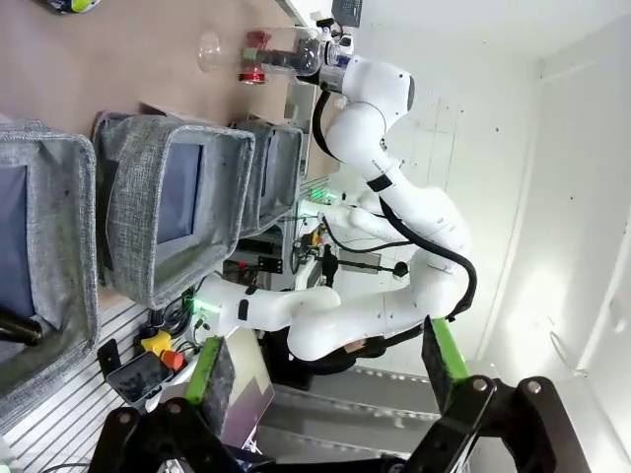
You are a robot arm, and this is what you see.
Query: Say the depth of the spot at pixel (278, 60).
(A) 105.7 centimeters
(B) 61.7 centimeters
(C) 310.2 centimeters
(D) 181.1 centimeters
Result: (B)
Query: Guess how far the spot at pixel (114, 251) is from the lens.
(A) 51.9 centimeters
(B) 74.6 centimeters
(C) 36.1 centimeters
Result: (C)
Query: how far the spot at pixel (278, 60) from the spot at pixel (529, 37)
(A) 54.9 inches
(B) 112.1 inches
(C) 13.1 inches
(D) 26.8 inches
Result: (B)
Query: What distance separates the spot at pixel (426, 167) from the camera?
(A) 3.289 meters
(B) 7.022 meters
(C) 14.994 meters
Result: (A)
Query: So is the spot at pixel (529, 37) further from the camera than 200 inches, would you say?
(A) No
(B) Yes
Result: (A)
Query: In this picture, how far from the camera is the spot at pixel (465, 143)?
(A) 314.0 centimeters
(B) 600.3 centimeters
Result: (A)
